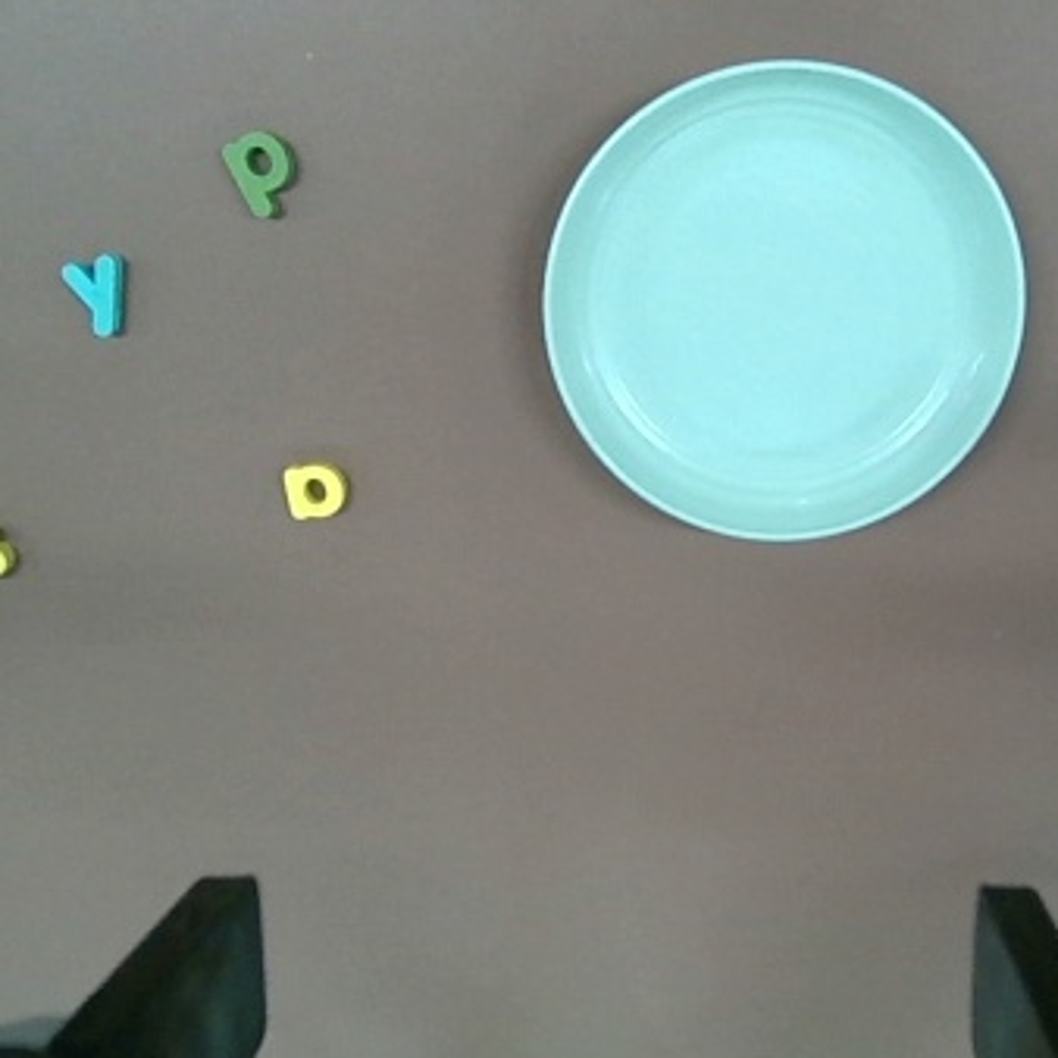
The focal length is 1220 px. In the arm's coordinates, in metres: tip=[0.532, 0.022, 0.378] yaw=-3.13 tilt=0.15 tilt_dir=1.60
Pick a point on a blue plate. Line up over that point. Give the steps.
Blue plate: pixel (787, 292)
Where the gripper would land: (672, 385)
Offset right in the picture ~ 0.049 m
Offset up in the picture ~ 0.039 m
Picture right, in the arm's axes = (cos(yaw), sin(yaw)) = (cos(-3.13), sin(-3.13)) = (-1.000, -0.012)
Picture up, in the arm's axes = (-sin(yaw), cos(yaw)) = (0.012, -1.000)
Move = offset right * picture right + offset up * picture up = 0.049 * (-1.000, -0.012) + 0.039 * (0.012, -1.000) = (-0.049, -0.040) m
Goal = tip + move = (0.532, 0.022) + (-0.049, -0.040) = (0.483, -0.018) m
Length of the move = sqrt((-0.049)**2 + (-0.040)**2) = 0.063 m
Already lined up (within 0.02 m)? 0.063 >= 0.02, so no
